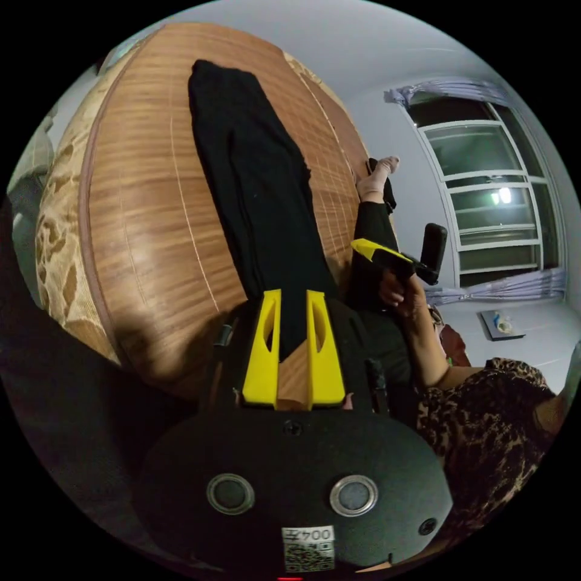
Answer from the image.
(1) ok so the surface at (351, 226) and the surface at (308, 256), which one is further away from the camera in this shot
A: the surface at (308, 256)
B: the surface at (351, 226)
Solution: B
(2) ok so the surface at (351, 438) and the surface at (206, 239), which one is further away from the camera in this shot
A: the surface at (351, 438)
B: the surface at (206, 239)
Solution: B
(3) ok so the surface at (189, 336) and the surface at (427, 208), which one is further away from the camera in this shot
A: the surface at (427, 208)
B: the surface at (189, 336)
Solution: A
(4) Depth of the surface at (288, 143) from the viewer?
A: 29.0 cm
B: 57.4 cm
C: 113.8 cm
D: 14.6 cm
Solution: A
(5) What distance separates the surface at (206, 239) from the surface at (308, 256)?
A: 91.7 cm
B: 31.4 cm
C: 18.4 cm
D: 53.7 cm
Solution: C
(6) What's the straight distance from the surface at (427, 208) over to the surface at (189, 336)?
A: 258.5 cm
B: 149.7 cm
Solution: A
